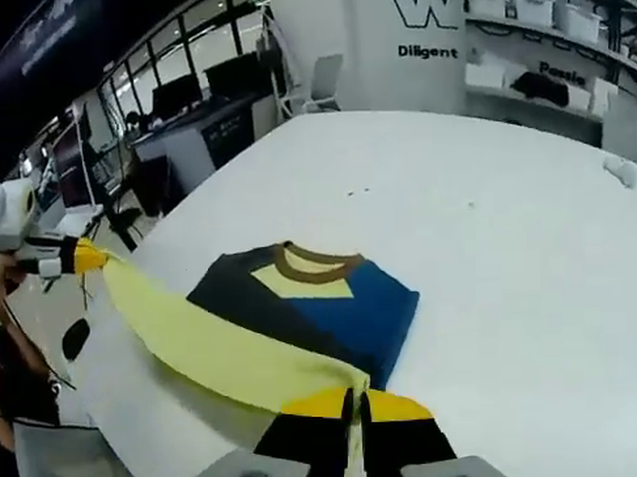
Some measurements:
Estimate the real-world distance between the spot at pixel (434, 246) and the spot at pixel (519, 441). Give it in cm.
roughly 18.6 centimetres
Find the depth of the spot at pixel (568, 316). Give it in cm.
roughly 15.1 centimetres
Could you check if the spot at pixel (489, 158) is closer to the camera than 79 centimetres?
yes
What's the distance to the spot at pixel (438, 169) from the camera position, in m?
roughly 0.340 metres
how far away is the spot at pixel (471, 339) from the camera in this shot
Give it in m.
roughly 0.174 metres
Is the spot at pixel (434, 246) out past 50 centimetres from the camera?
no
